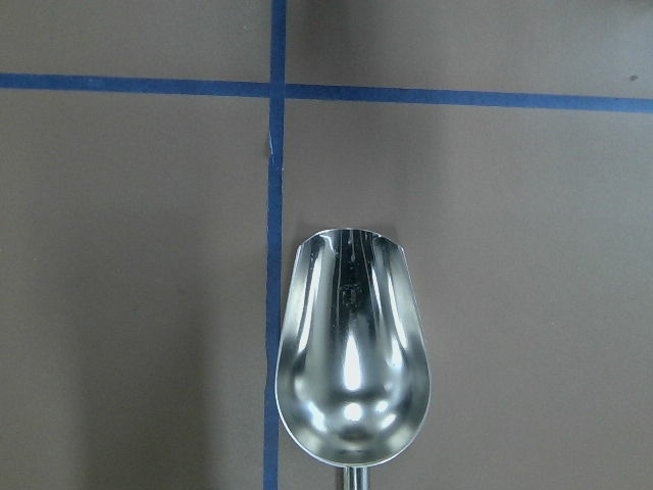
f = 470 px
Question: How much distance separates the camera from the metal scoop at x=353, y=346?
[a] 77 centimeters
[b] 31 centimeters
[c] 121 centimeters
[d] 49 centimeters
Answer: b

Question: How far off is the surface at x=216, y=241 from whoever took this picture?
[a] 33 centimeters
[b] 70 centimeters
Answer: a

Question: How far is the surface at x=163, y=289 from me, looking through this camera?
[a] 57 centimeters
[b] 101 centimeters
[c] 32 centimeters
Answer: c

Question: I want to know how far the surface at x=188, y=276 is from the camera.
[a] 32 centimeters
[b] 125 centimeters
[c] 64 centimeters
Answer: a

Question: How distant is the metal scoop at x=353, y=346 from the surface at x=261, y=312?
[a] 10 centimeters
[b] 7 centimeters
Answer: b

